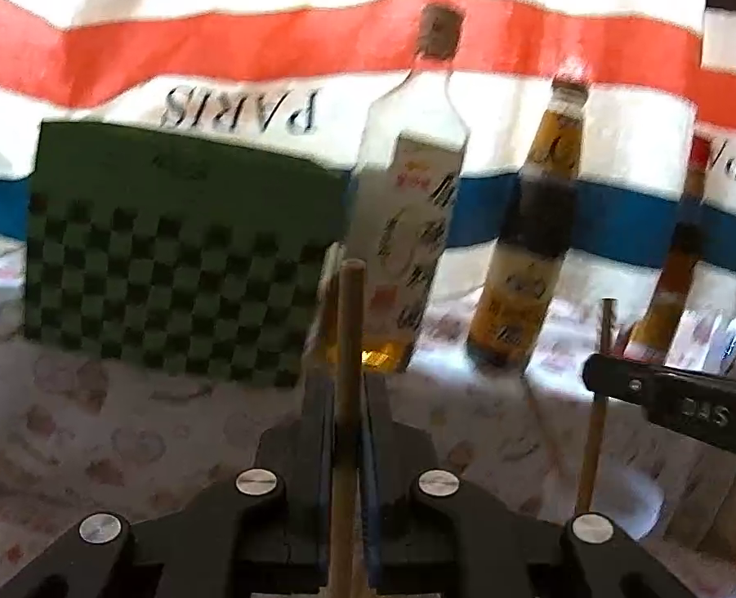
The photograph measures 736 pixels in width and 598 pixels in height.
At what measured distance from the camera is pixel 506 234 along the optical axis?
39.4 centimetres

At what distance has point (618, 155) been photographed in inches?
13.93

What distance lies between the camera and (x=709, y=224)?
1.418ft

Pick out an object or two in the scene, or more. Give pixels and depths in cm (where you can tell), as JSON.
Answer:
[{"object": "wooden chopstick", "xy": [345, 445]}, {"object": "white bowl", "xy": [635, 506], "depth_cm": 34.1}, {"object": "green checked box", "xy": [178, 249], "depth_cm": 25.6}]

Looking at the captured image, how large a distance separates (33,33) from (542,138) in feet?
1.314

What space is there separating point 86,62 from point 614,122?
0.406 metres

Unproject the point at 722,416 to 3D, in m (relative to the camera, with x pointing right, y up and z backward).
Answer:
(0.114, -0.040, -0.130)

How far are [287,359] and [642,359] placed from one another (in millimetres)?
370

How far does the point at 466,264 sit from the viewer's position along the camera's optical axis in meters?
0.415

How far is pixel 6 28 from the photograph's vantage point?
0.247 metres

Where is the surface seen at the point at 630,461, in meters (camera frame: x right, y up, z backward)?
(0.262, -0.167, -0.436)

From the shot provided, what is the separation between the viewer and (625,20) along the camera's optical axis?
0.325m

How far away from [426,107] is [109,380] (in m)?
0.271

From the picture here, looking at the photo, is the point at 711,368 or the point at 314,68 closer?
the point at 314,68

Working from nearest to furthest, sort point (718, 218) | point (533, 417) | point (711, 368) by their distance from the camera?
point (533, 417), point (718, 218), point (711, 368)

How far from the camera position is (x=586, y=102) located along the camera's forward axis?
1.213ft

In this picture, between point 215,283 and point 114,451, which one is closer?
point 215,283

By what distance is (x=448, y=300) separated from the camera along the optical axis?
0.429 metres
